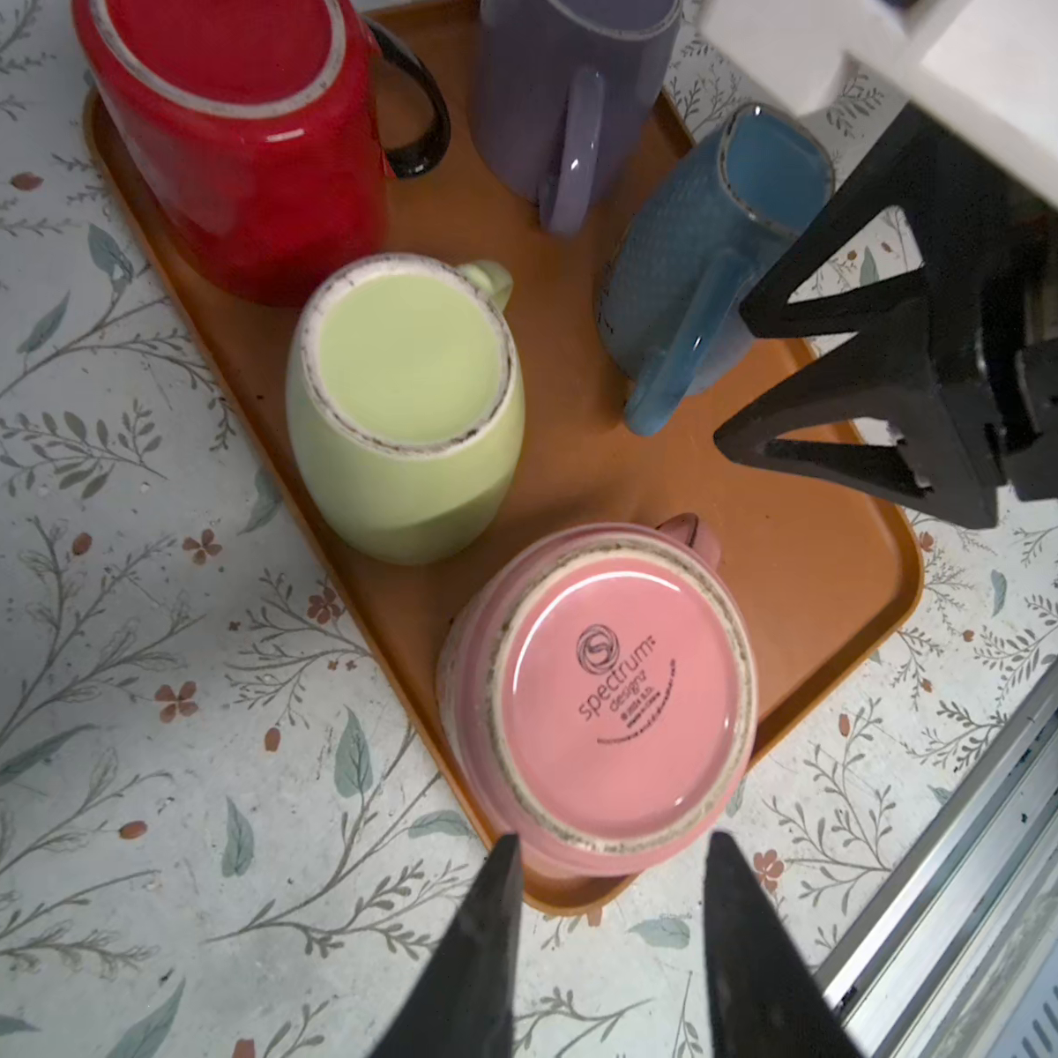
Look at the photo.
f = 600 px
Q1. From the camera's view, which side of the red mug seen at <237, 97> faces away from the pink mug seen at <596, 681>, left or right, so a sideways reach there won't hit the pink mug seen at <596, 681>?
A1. left

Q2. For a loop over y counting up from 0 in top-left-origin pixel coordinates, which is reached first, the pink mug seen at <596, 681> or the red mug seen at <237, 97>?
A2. the red mug

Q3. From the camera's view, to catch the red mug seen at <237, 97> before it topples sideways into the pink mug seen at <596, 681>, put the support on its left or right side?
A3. right

